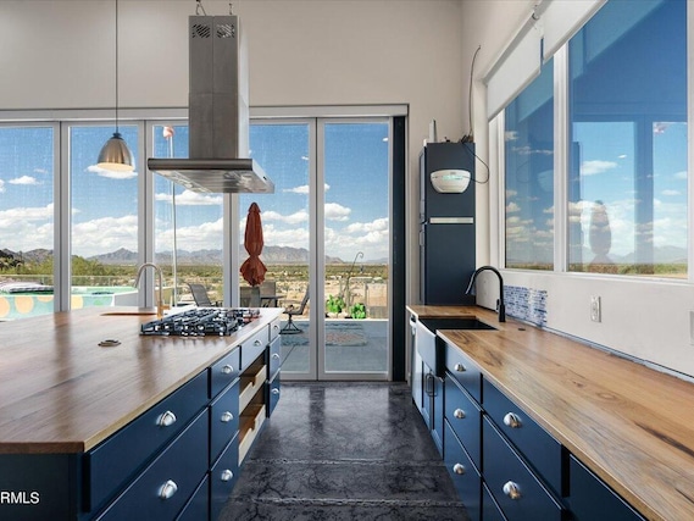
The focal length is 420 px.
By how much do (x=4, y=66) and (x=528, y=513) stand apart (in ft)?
18.8

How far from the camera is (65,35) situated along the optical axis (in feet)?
14.0

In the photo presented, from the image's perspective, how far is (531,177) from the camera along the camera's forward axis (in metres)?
2.98

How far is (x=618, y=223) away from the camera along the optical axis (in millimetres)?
1983

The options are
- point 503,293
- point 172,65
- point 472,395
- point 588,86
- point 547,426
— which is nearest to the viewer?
point 547,426

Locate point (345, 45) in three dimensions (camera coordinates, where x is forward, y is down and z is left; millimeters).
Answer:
(4188, -2121, 13)

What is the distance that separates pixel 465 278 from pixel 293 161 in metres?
2.10

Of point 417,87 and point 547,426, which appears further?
point 417,87

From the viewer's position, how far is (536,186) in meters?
2.91

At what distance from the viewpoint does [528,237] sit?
10.0 feet

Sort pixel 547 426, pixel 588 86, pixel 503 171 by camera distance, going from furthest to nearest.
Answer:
pixel 503 171
pixel 588 86
pixel 547 426

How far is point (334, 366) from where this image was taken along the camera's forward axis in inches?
174

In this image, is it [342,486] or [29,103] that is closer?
[342,486]

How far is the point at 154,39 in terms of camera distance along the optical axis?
4256 millimetres

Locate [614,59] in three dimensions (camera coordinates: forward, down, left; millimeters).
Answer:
(2011, -947, -1256)

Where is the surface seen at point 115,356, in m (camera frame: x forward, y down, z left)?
(1.64, 0.37, 0.90)

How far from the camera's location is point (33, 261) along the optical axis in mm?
4488

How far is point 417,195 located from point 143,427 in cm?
342

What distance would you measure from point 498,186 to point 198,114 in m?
2.47

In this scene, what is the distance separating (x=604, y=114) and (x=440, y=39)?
2557mm

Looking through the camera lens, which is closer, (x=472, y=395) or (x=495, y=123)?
(x=472, y=395)

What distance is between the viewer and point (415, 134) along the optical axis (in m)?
4.16

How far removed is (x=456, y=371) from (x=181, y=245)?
3365mm
